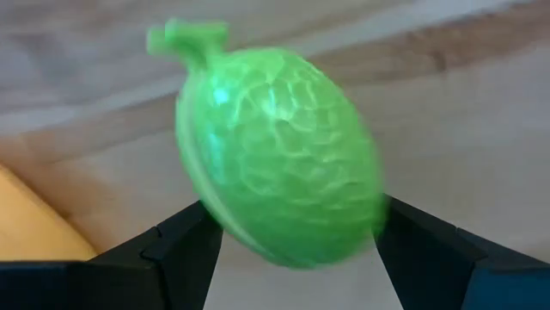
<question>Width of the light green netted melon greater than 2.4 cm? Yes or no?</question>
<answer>Yes</answer>
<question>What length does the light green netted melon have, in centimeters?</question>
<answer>8.4</answer>
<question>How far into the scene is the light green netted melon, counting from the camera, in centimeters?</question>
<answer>7.3</answer>
